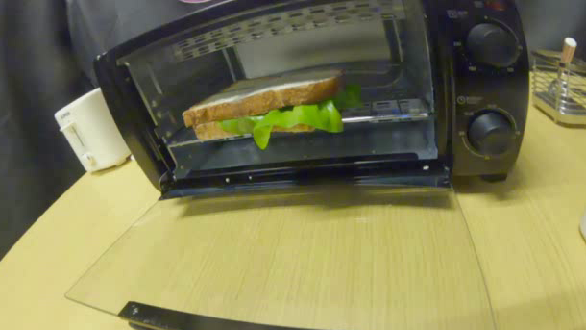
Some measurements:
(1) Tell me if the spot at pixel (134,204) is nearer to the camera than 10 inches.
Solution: no
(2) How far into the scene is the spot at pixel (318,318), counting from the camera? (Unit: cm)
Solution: 17.2 centimetres
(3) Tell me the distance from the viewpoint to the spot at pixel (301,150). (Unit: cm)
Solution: 29.0 centimetres
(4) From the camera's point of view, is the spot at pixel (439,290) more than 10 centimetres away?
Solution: yes
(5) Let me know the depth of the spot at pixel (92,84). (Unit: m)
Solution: 0.771 metres
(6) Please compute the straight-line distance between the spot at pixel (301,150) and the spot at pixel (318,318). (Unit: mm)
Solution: 171 millimetres
